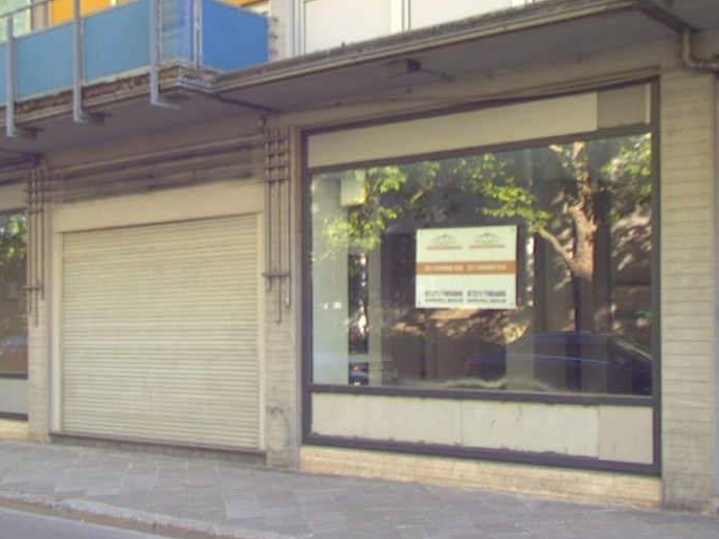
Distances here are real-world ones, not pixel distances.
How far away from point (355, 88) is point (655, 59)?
267cm

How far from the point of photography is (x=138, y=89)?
9849 mm

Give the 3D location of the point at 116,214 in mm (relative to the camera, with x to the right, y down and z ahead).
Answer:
(-2870, -639, 12100)

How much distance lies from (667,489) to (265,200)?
15.7 ft

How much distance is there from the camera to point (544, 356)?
1477 cm

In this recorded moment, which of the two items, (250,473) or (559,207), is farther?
(559,207)

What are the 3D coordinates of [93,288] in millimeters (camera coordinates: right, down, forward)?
(-3239, 214, 12391)

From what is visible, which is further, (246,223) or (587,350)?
(587,350)

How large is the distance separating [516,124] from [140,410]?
17.7ft

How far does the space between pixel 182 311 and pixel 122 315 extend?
3.30 feet

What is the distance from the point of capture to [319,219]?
10693 millimetres

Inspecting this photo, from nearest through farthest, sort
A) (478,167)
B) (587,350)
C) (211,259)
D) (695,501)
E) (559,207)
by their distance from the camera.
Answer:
1. (695,501)
2. (478,167)
3. (211,259)
4. (559,207)
5. (587,350)

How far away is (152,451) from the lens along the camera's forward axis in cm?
1155

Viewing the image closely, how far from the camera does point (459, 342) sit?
20667 millimetres

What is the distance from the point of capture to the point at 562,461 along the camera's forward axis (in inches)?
348

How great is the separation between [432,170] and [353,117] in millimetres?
920

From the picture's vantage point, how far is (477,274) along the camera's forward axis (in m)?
9.40

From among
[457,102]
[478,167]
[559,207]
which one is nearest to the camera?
[457,102]

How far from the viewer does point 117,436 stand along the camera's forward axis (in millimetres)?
12065

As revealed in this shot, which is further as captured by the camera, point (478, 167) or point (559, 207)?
point (559, 207)

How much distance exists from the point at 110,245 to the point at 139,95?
284 centimetres

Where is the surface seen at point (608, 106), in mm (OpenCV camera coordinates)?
(1969, -1272, 8731)

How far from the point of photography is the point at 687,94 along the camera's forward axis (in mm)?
8251
